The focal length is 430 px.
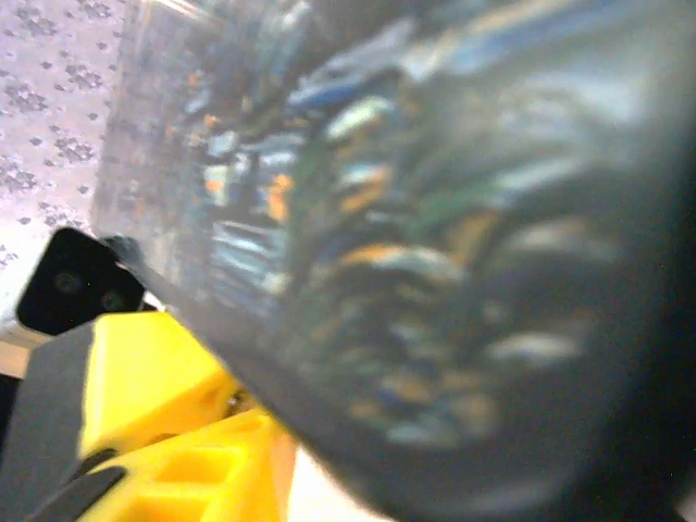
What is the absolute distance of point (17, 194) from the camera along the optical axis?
1.931ft

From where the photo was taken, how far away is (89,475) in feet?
0.21

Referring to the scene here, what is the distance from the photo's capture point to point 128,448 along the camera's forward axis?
0.08 meters

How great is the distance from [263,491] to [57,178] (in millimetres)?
704

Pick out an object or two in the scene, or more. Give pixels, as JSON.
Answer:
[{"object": "box", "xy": [413, 240]}]

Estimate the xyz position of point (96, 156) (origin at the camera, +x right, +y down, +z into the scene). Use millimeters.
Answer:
(-390, -163, 649)

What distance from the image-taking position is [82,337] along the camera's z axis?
99 mm

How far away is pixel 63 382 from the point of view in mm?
93

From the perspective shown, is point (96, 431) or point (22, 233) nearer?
point (96, 431)

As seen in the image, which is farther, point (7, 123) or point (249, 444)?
point (7, 123)

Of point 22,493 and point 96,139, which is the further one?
point 96,139

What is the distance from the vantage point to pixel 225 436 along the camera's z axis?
7.5 centimetres

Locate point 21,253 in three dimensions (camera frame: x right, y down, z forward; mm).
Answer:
(-459, -11, 588)

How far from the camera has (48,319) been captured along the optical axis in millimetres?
152

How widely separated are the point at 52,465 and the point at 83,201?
665 millimetres

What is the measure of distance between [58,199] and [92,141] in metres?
0.10

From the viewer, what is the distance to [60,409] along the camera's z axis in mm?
88
